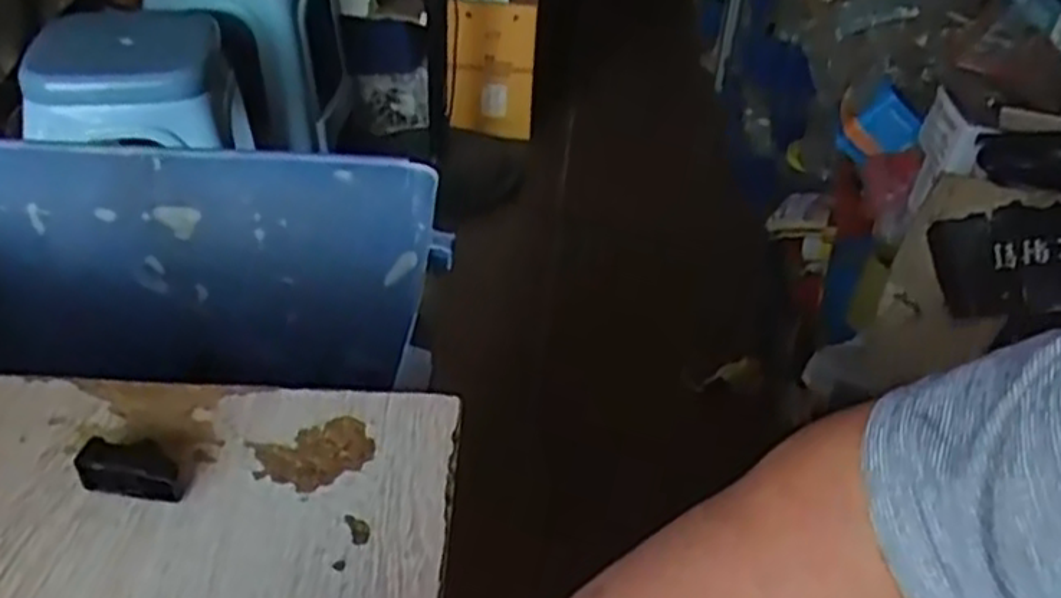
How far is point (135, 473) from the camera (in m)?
0.427
